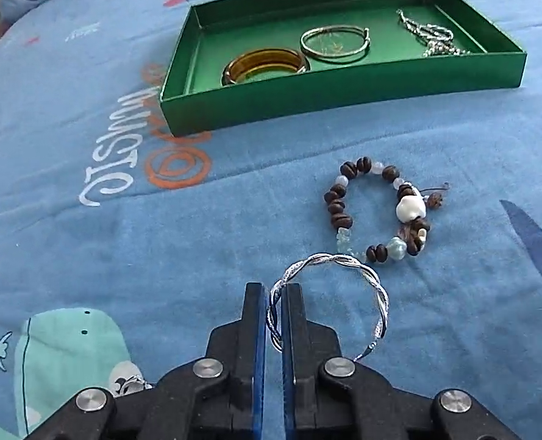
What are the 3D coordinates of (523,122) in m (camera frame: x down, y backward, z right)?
(-0.070, -0.228, 0.189)

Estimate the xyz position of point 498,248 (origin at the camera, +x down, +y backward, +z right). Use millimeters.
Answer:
(18, -179, 124)

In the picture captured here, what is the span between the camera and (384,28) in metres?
0.342

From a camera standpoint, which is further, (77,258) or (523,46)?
(523,46)

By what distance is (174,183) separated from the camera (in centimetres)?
25.5

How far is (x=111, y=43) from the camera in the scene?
462 millimetres

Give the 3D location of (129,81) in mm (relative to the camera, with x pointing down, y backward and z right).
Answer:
(-149, -368, -155)

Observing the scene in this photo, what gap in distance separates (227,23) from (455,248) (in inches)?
14.51

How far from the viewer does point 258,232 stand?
219 mm

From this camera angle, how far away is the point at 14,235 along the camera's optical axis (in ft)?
0.857

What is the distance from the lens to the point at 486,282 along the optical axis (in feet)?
0.560

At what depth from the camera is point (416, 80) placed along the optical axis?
0.830ft

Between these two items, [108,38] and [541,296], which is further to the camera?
[108,38]

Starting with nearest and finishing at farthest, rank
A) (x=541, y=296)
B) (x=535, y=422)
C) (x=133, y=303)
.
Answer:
(x=535, y=422)
(x=541, y=296)
(x=133, y=303)

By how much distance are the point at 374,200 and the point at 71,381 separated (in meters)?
0.210

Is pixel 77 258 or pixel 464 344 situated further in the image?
pixel 77 258

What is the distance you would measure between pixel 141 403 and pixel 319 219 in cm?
16.3

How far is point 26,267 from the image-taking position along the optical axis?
0.238 m

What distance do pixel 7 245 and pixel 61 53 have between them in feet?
1.333

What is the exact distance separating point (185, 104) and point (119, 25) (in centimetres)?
38.2

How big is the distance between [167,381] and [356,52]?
313mm

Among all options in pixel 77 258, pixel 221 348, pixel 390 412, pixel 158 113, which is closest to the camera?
pixel 390 412

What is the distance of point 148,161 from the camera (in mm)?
274
